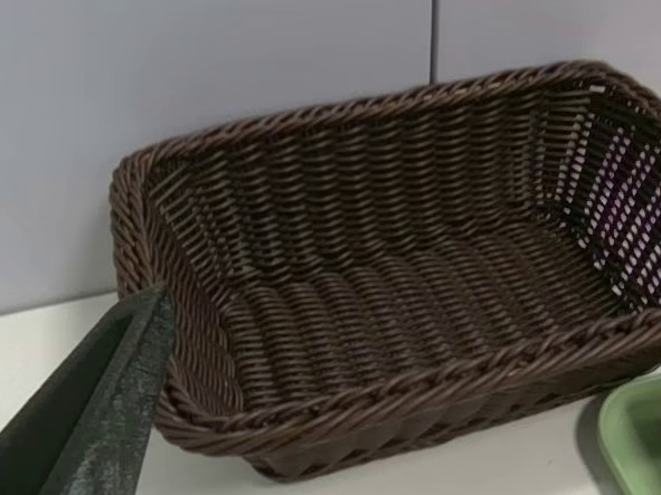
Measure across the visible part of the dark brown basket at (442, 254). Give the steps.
Actual size: about 19.1 cm
Edges: (411, 90), (495, 423)
Size in pixels = sqrt((495 - 411)^2 + (423 - 90)^2) = 343 px
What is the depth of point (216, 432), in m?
0.269
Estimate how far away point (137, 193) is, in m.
0.352
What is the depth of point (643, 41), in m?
0.426
